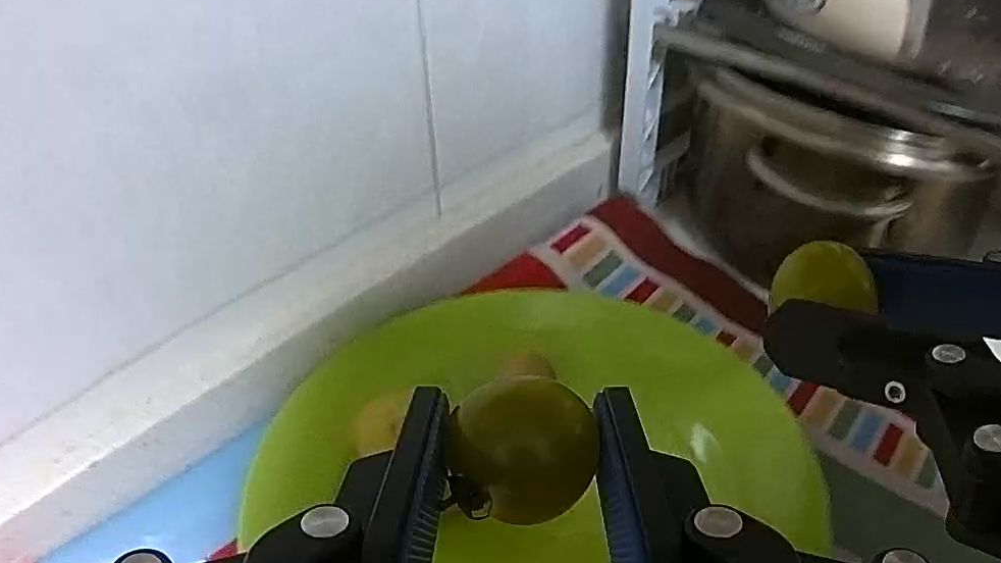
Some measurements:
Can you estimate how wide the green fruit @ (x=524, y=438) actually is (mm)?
27
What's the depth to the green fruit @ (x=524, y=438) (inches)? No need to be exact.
4
